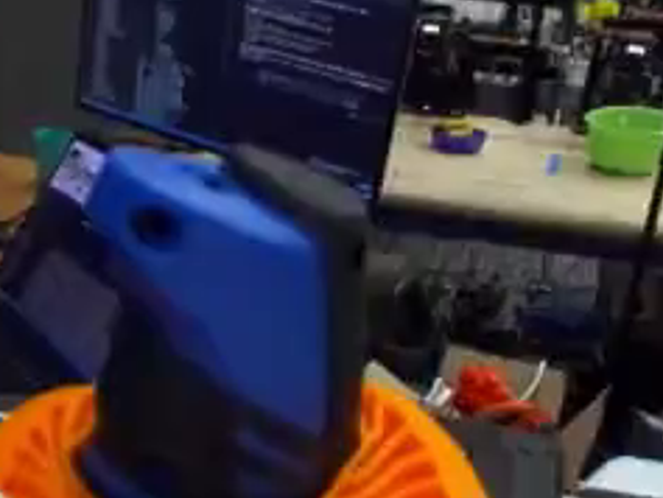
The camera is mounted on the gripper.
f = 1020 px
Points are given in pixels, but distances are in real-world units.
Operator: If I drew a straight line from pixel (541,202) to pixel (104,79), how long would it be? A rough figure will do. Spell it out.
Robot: Ninety-seven centimetres.
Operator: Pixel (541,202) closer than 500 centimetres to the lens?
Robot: Yes.
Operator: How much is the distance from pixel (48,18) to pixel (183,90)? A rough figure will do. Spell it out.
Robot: One hundred seventy-nine centimetres.
